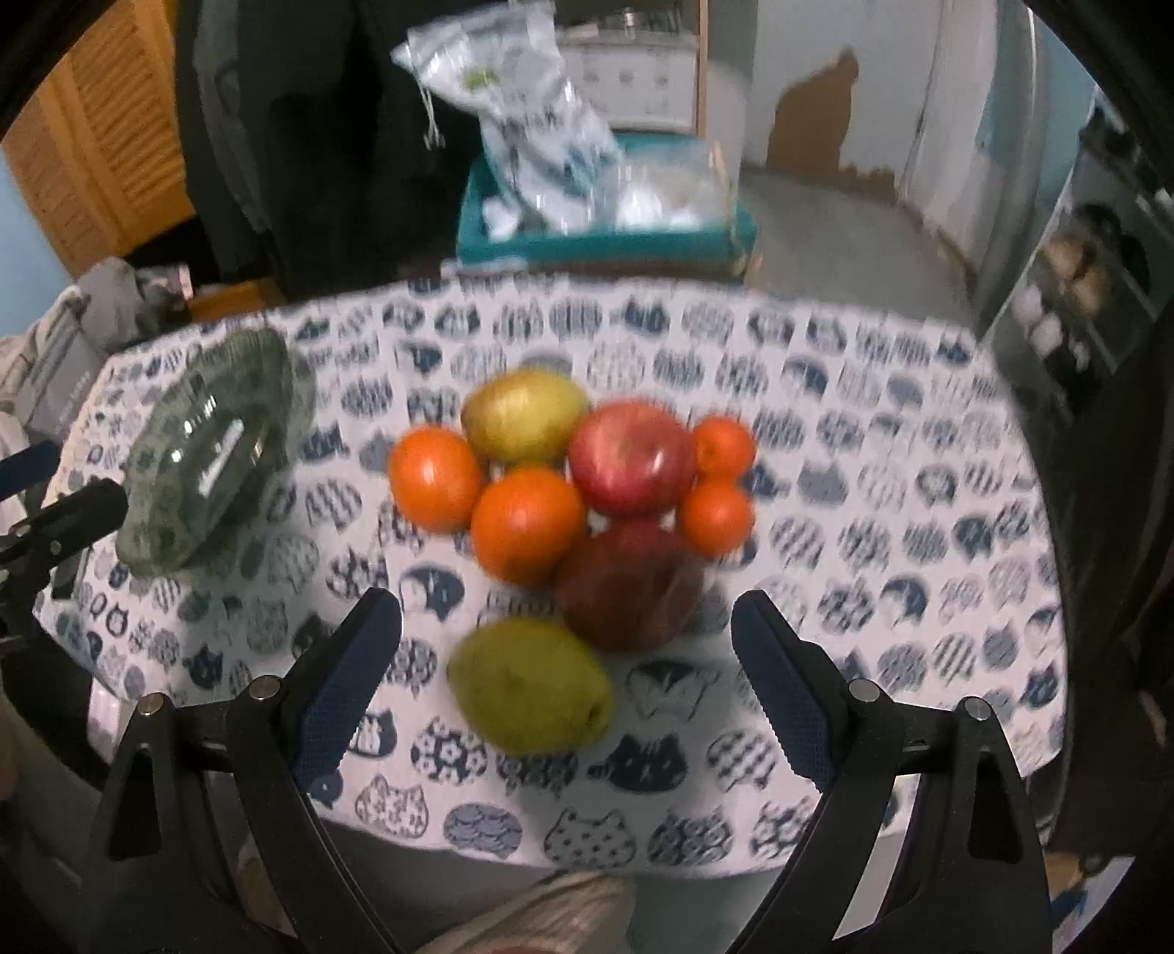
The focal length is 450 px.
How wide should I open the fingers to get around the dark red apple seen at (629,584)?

around 0.067 meters

